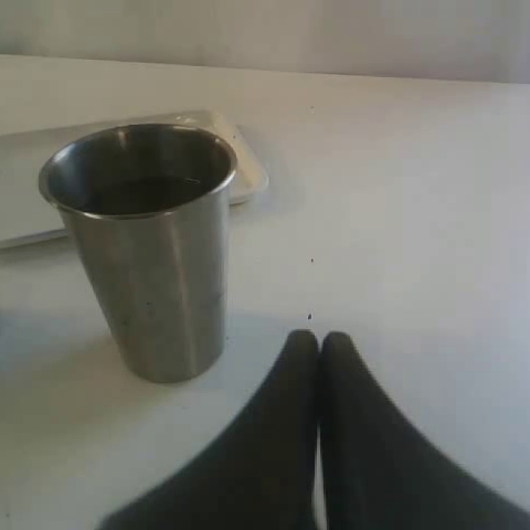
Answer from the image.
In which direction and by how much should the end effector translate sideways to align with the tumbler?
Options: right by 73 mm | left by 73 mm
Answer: left by 73 mm
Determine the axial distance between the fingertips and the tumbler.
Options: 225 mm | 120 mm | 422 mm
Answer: 120 mm
